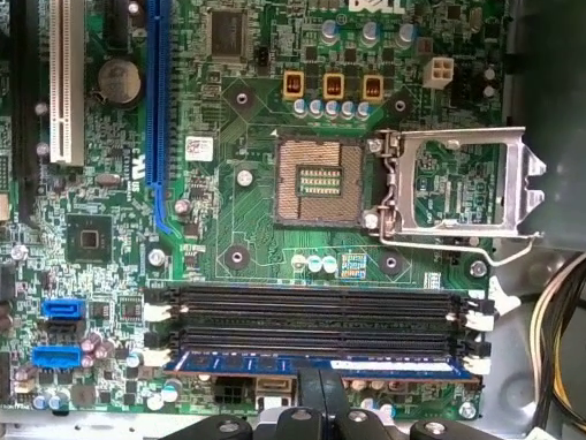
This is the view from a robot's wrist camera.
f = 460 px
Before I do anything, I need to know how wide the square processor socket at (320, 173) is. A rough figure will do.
Approximately 4 cm
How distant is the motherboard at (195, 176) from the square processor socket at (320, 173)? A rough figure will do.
Approximately 6 cm
